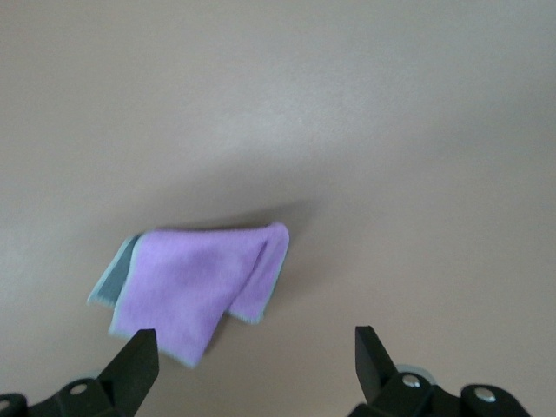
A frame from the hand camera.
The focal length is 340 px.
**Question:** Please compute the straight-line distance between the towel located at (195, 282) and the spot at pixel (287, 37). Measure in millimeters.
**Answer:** About 258 mm apart.

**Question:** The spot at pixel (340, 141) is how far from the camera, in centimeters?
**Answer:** I'd say 33.7 cm.

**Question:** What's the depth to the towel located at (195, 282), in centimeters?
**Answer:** The depth is 34.3 cm.

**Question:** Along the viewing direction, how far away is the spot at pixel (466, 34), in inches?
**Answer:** 13.0 in from the camera.

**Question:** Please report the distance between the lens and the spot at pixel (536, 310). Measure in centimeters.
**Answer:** I'd say 37.6 cm.

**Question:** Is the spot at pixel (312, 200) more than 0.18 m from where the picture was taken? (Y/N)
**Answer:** Y.

